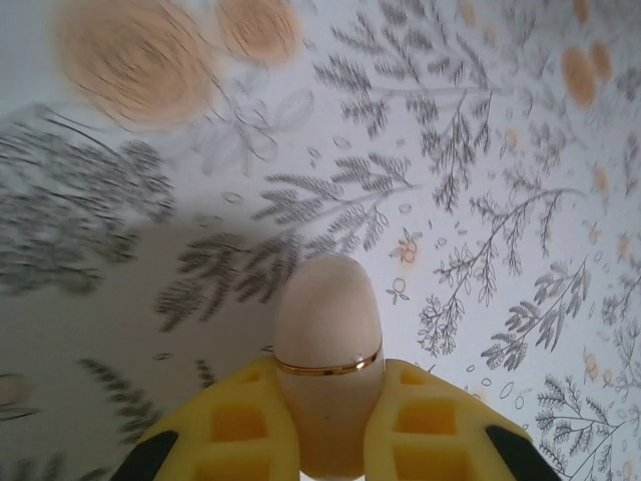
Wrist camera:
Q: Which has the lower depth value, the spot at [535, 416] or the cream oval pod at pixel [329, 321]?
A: cream oval pod at pixel [329, 321]
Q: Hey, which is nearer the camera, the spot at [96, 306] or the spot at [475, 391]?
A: spot at [96, 306]
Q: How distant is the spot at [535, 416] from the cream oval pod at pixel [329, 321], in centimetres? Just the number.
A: 16.7
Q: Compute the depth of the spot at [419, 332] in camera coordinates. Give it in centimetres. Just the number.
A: 15.3
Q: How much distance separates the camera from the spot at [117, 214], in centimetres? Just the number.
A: 10.3
